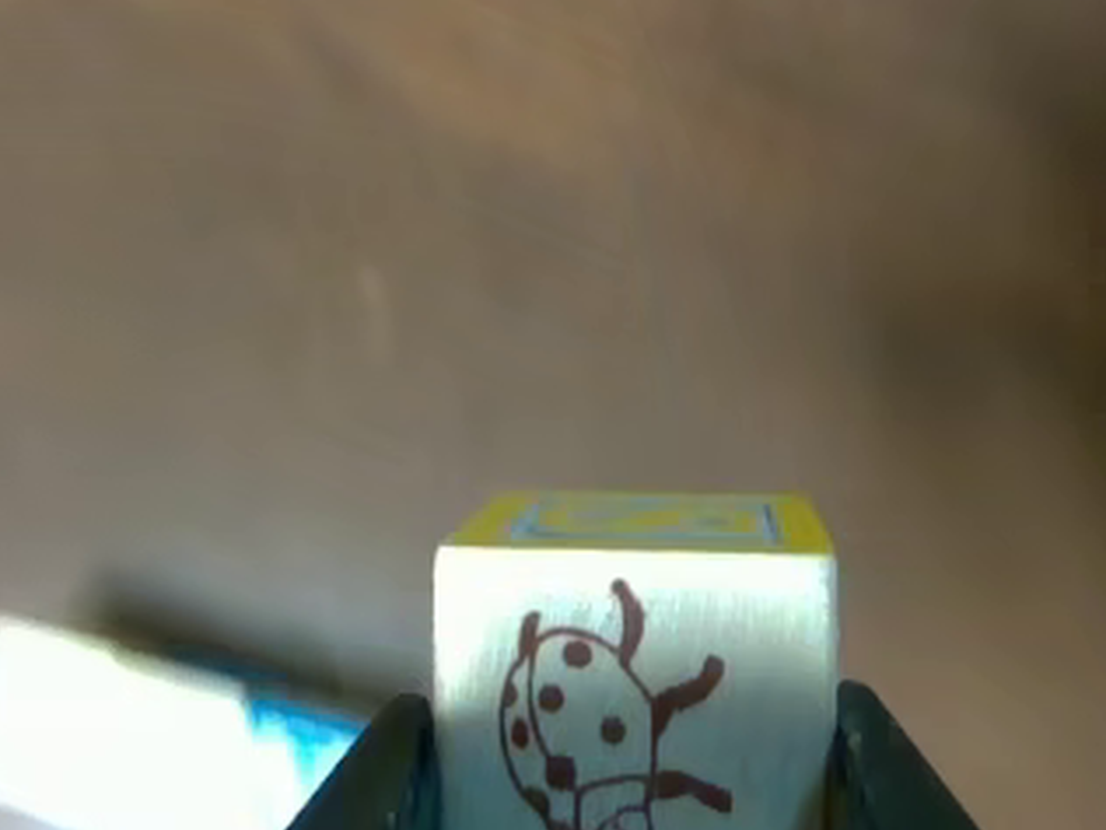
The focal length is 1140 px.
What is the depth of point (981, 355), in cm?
30.8
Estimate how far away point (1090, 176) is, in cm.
31.8
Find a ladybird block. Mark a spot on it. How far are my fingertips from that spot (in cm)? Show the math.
Where the fingertips would meet: pixel (609, 790), depth ~ 9.5 cm
Ladybird block: pixel (631, 747), depth ~ 8.4 cm
Forward = object depth - fingertip depth = 8.4 - 9.5 = -1.1 cm
Right of the fingertips ~ 0.2 cm
Down from the fingertips ~ -0.7 cm
Straight-line distance = sqrt(forward**2 + right**2 + down**2) = sqrt((-1.1)**2 + 0.2**2 + (-0.7)**2) = 1.3 cm
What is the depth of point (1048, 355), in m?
0.31
